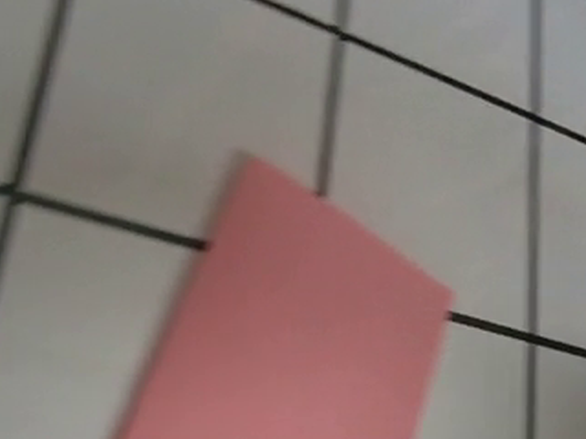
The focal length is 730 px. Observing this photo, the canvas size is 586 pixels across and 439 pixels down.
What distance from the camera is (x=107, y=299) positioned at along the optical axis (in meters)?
0.213

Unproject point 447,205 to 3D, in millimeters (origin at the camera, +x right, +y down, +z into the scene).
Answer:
(60, -5, 286)

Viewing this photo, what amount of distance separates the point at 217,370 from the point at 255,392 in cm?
1.5

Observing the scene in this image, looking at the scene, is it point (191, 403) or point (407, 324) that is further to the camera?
point (407, 324)

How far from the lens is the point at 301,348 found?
0.779 ft

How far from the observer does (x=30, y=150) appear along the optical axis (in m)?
0.216

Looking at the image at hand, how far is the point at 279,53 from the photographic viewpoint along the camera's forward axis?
270mm

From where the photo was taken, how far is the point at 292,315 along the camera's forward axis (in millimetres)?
239

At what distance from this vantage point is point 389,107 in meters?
0.287

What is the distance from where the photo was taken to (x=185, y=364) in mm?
217

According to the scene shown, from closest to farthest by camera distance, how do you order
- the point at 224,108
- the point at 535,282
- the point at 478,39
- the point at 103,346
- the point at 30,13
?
the point at 103,346
the point at 30,13
the point at 224,108
the point at 535,282
the point at 478,39

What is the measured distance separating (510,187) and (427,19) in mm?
78

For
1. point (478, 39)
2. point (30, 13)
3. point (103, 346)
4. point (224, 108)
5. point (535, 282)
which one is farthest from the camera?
point (478, 39)

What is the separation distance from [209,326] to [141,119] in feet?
0.231

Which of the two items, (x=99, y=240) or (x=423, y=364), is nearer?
(x=99, y=240)

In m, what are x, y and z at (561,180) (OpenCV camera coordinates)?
(0.117, -0.017, 0.321)

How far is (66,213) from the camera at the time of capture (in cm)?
21.5

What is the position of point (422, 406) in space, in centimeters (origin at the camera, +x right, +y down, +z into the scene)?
(4.6, 6.6, 25.2)

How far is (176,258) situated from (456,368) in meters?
0.112

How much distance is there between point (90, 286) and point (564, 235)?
0.664 ft

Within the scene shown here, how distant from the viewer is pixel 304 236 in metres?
0.251

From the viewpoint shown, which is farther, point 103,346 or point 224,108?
point 224,108

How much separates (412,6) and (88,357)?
0.198 meters
